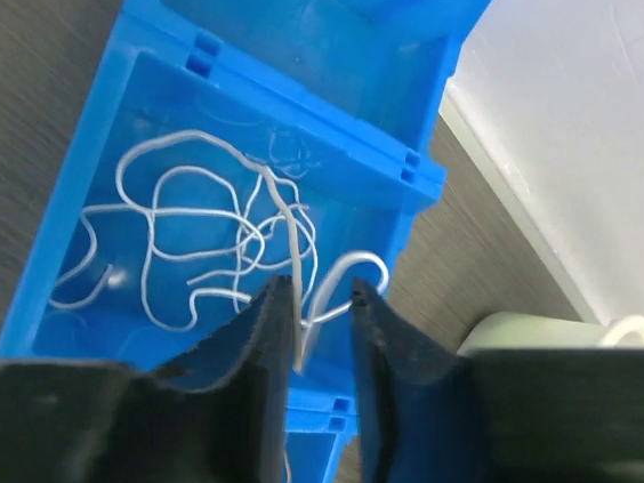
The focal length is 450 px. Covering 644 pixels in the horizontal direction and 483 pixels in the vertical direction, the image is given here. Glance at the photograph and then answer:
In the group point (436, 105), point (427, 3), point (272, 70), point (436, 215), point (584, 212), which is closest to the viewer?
point (272, 70)

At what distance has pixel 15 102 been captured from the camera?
0.255 meters

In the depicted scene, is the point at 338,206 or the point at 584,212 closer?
the point at 338,206

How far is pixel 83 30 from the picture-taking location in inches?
10.60

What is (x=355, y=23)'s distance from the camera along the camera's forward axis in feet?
1.210

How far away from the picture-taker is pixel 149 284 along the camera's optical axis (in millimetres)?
301

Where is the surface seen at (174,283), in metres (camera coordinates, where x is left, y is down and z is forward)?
(0.101, 0.029, 0.309)

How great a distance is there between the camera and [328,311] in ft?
1.225

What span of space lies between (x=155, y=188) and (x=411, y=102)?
0.703 ft

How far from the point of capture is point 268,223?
34.1 centimetres

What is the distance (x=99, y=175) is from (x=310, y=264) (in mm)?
166

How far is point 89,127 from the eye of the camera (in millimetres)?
178

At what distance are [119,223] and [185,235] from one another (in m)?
0.043

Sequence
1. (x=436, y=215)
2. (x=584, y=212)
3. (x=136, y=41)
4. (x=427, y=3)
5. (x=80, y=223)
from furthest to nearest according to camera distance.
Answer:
1. (x=584, y=212)
2. (x=436, y=215)
3. (x=427, y=3)
4. (x=80, y=223)
5. (x=136, y=41)

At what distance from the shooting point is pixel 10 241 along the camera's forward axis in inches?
10.22

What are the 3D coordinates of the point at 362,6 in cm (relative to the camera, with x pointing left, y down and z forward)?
(-3.3, -18.9, 35.4)

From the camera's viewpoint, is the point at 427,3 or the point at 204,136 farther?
the point at 427,3

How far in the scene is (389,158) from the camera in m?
0.263

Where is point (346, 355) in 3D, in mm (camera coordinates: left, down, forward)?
(-19, 87, 344)

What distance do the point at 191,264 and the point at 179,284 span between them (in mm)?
16

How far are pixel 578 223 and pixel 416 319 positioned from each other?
0.792ft

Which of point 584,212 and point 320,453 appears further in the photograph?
point 584,212

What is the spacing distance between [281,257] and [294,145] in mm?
115
